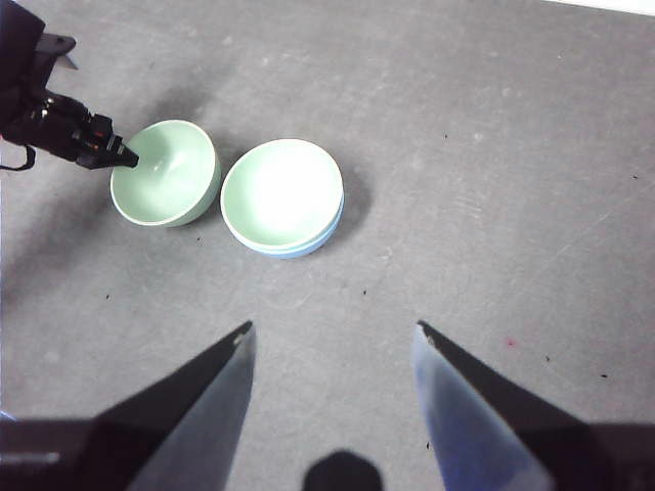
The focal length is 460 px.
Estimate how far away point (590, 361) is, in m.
0.463
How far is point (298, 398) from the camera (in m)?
0.471
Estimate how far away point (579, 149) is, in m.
0.570
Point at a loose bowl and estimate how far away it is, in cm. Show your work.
Pixel: (166, 172)
Edges: (112, 173), (220, 173)
Apparent size = 220 - 112 = 108 px
Actual size: about 12.7 cm
Distance from the camera = focal length * actual size / apparent size = 460 * 12.7 / 108 = 54.1 cm
